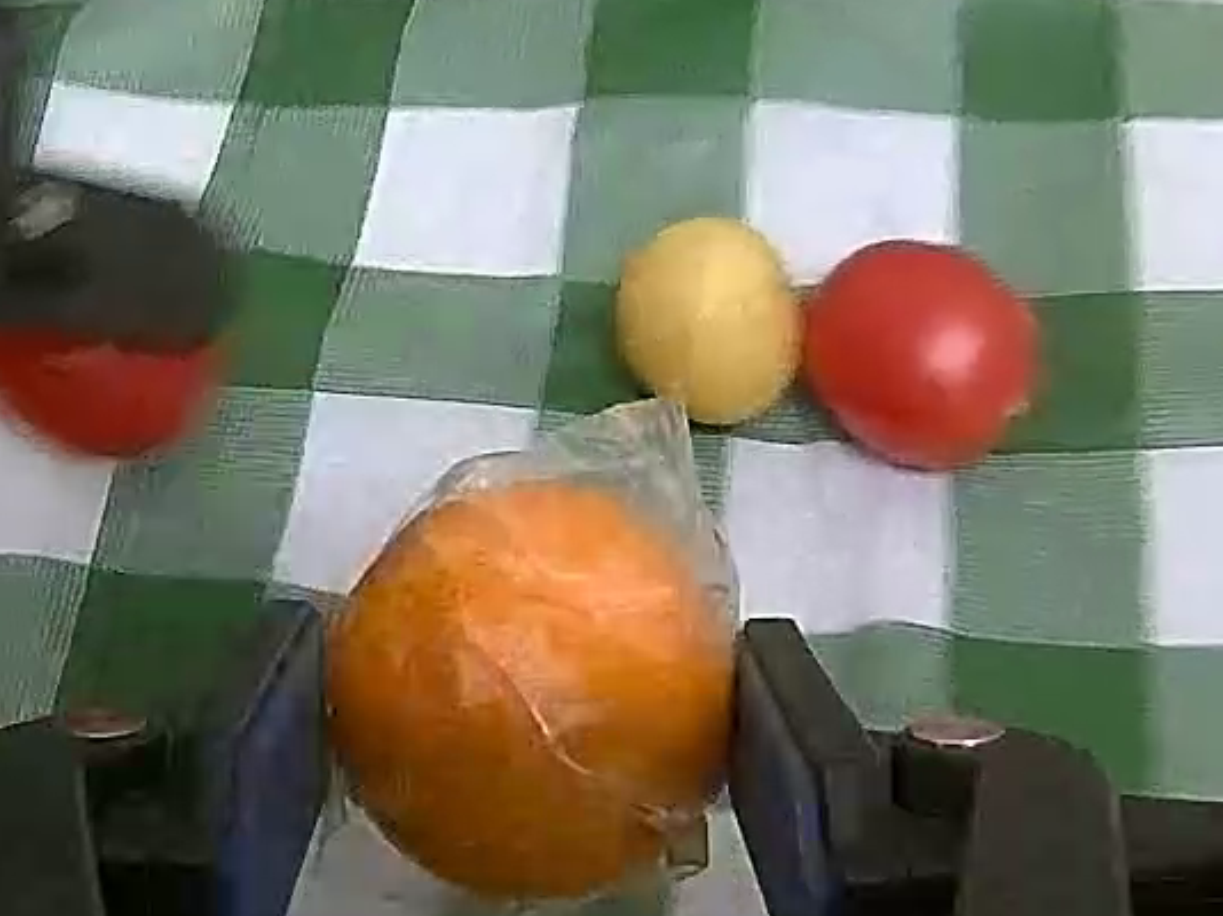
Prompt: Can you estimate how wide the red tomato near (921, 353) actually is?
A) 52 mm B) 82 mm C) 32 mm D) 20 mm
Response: C) 32 mm

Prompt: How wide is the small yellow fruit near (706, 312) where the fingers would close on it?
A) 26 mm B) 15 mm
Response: A) 26 mm

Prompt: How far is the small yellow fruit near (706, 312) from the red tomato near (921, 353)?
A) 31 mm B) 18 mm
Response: A) 31 mm

